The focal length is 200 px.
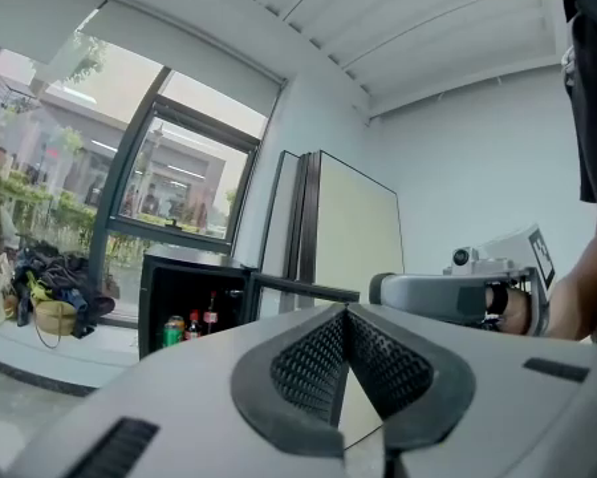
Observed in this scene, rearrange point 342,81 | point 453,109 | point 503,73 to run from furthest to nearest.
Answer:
point 342,81 > point 453,109 > point 503,73

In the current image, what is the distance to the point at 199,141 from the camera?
1368mm

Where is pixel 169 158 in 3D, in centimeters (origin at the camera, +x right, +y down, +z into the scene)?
(-93.4, -52.5, 127.8)

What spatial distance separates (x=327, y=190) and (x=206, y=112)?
1128mm

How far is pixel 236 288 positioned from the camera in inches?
30.51

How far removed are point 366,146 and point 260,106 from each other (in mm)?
1136

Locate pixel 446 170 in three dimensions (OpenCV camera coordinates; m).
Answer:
(1.152, -0.523, 1.235)

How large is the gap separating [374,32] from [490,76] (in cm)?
103.3

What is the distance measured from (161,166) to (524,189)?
2478 millimetres

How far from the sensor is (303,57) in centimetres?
133.1

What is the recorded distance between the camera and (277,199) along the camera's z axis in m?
1.302

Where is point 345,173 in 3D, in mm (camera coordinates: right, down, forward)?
(304, -436, 1250)

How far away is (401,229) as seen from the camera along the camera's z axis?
4.999ft

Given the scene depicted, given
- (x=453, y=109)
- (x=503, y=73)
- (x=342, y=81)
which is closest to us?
(x=503, y=73)

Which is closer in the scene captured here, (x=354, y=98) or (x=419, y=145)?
(x=419, y=145)

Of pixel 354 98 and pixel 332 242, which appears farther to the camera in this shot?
pixel 354 98

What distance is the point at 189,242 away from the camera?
4.540 feet

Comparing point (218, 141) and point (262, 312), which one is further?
point (218, 141)

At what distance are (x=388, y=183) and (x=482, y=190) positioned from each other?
84.0 centimetres

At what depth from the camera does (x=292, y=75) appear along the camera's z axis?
1.457 m

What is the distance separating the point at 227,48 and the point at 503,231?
8.180ft

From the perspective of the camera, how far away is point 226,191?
152.1 cm

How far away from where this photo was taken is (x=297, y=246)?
3.808ft
